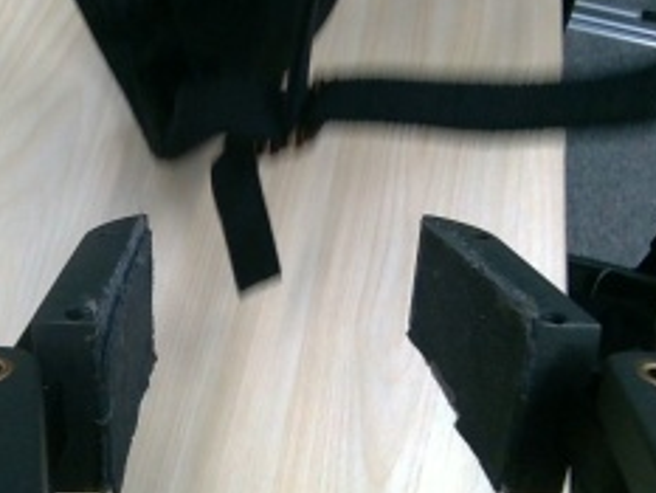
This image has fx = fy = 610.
how much further back is point (294, 353) compared to point (235, 111)
[centimetres] Just the number. 7.9
how much further back is point (266, 263) compared to point (463, 266)
[centimetres] Just the number. 9.4
how much further back is point (99, 71) compared to point (333, 378)
[centimetres] Just the number. 4.7
Range to point (277, 201) in centimetres? Just the number. 27.4
How far is point (99, 71) to point (294, 353) in centimetres? Just the number. 17.0
For the log: distance between point (333, 378) and point (235, 111) in centimetres? Just the number. 12.1
how far away is point (277, 201) from point (463, 266)
[centimetres] Just the number. 19.1
